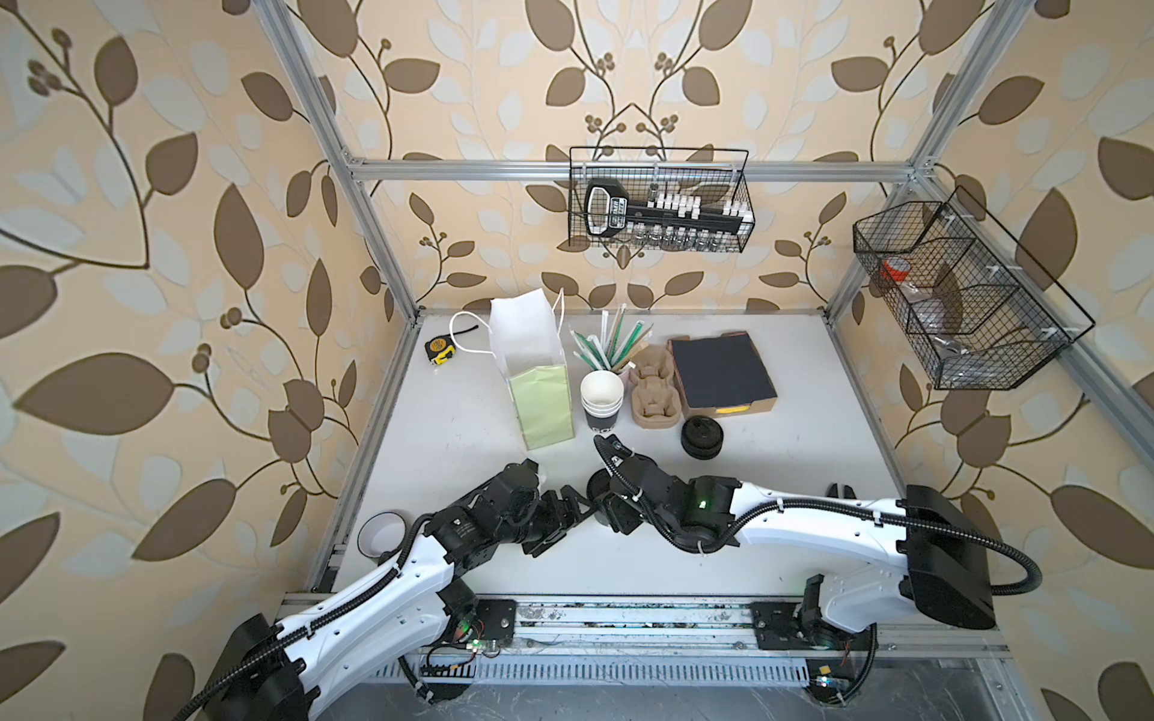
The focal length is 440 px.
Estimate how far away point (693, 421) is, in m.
0.967
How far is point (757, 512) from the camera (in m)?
0.508
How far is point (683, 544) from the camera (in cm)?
55.8
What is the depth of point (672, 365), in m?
1.050
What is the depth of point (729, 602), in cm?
78.2
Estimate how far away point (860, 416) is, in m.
1.023
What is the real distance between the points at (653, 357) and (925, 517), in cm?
65.3
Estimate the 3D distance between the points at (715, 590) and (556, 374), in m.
0.489
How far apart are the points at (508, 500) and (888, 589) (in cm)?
47.4
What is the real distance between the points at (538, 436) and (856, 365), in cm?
85.7
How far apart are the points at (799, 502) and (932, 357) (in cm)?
35.4
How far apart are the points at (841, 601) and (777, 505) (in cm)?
22.8
